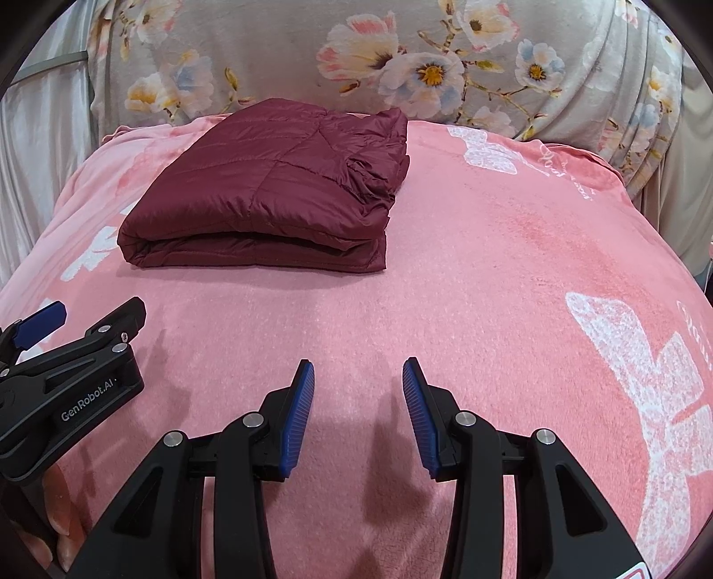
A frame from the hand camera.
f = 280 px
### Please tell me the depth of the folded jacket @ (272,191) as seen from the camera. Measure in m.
The folded jacket @ (272,191) sits about 0.167 metres away.

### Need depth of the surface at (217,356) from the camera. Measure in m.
0.147 metres, roughly.

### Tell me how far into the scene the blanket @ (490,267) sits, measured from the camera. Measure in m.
About 0.211 metres from the camera.

